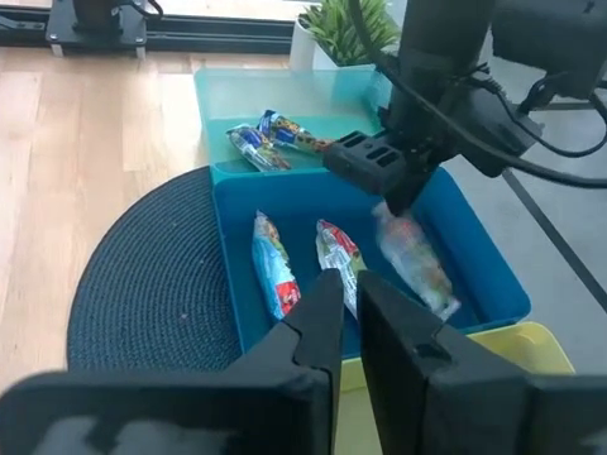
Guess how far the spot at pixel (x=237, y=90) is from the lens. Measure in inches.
about 20.9in
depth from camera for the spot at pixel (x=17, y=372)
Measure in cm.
about 31.9cm
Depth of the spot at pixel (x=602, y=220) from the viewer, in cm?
about 207.5cm
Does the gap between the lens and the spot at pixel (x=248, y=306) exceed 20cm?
yes
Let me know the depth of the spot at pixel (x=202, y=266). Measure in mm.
about 407mm
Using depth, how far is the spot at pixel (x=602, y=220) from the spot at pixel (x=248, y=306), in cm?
about 233.1cm
